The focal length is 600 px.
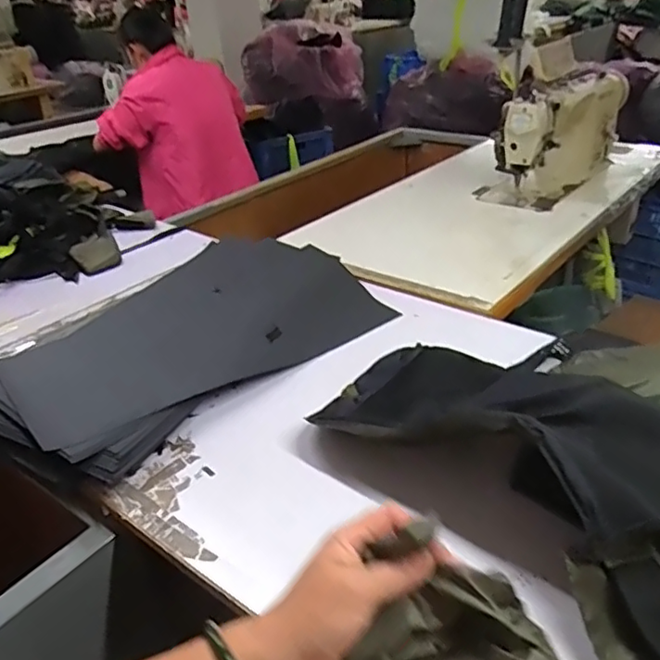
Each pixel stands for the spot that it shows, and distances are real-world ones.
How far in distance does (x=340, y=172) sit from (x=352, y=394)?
1.312 metres

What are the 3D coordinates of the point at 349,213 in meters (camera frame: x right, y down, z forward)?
(0.045, -0.273, 1.397)

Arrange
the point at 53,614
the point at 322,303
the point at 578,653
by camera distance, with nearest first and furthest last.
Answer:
the point at 578,653 < the point at 53,614 < the point at 322,303

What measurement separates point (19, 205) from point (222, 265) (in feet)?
1.457

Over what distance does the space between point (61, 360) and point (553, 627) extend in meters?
0.742

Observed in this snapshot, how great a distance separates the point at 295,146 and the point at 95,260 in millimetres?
1637

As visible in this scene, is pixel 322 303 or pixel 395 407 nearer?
pixel 395 407

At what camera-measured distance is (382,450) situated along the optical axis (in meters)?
0.746

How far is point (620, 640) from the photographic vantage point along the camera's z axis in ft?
1.604

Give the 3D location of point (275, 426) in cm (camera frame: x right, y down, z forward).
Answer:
(-7.0, 12.6, 77.4)

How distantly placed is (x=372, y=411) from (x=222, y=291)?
398 millimetres

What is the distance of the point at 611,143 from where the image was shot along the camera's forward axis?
160.3cm

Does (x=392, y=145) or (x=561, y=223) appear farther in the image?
(x=392, y=145)

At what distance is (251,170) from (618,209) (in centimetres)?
132.0

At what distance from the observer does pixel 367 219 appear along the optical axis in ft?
4.534

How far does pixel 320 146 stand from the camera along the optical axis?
270.2cm

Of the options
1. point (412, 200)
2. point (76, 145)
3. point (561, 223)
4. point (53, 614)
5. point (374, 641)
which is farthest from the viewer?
point (76, 145)

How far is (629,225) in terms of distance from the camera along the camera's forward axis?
1.682 metres

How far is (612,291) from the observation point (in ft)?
4.995

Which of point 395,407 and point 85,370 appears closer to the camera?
point 395,407

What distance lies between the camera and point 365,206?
1408 millimetres

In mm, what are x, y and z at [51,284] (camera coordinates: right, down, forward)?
(-544, -90, 1162)

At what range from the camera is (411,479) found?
0.738 m
